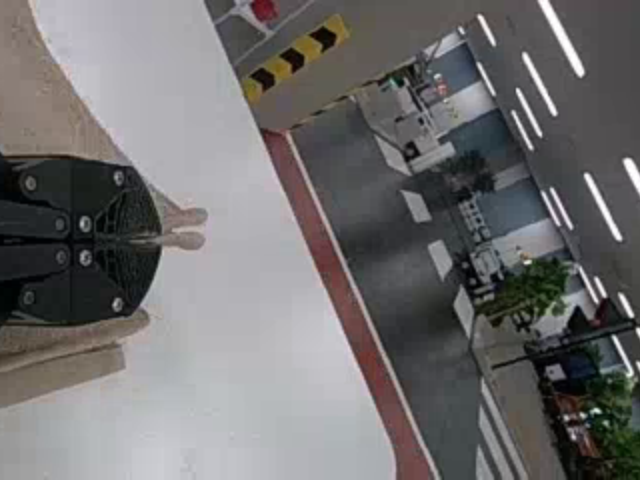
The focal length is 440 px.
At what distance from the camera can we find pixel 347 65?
8.022 ft

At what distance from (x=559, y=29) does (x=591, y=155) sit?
216.1 centimetres

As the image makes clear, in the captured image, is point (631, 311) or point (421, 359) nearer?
point (421, 359)

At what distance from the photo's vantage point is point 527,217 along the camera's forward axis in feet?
41.752

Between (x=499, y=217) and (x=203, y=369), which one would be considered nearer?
(x=203, y=369)

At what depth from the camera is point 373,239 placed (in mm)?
4137

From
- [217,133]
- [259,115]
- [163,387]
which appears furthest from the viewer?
[259,115]

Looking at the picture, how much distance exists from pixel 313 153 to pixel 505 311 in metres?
5.854

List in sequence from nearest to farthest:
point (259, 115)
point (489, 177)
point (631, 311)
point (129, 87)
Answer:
point (129, 87) → point (259, 115) → point (631, 311) → point (489, 177)

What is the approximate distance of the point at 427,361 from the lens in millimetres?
4014

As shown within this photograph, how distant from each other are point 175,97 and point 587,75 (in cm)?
623.7

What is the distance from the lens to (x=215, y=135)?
481 mm

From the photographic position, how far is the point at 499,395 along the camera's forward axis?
20.207 feet

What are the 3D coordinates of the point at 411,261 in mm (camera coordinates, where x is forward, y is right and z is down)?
(5178, 1068, 248)

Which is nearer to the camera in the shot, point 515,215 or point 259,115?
point 259,115

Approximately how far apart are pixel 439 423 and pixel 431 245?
3684 mm

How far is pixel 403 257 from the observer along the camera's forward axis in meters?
4.904

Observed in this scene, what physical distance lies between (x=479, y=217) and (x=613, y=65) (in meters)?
8.667

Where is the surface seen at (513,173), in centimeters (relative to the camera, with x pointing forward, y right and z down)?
(1268.6, 556.4, -194.1)

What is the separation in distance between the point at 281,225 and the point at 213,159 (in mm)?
122

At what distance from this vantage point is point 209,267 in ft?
1.251

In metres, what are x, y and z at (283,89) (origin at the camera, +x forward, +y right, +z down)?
(2.398, -0.208, -0.839)

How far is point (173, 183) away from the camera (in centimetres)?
38.4
